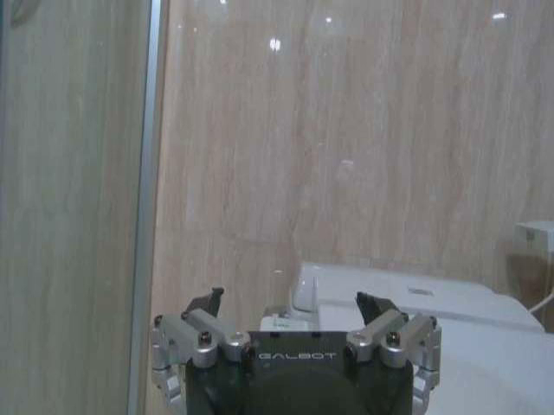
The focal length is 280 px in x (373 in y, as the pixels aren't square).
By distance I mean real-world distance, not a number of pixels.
Measure how far point 22,233 and point 59,240 are from each other. Roughly is fine.
roughly 10 centimetres
What's the camera's distance to point 157,173? Roughly is fine.
It's about 72 centimetres away.
Taking depth into account, what's the distance between point 352,161 and point 157,173? Roughly is fine.
Around 51 centimetres.
From this vantage point, how far off is point 27,321? Roughly is fine.
It's 72 centimetres away.
Can you measure point 460,219 to point 25,323? Roughly is fine.
Approximately 113 centimetres.
What distance separates point 22,233 from the camera? Roughly is fine.
Depth: 71 centimetres.
What's the range from the camera to point 25,323? Roughly is fine.
Approximately 72 centimetres.
